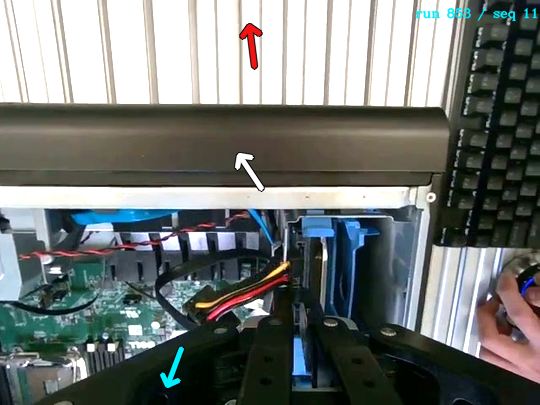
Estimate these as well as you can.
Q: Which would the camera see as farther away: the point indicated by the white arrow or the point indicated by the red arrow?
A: point indicated by the red arrow
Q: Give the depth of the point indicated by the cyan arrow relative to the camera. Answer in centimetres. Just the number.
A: 8.4
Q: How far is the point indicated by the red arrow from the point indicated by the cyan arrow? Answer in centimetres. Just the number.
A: 30.5
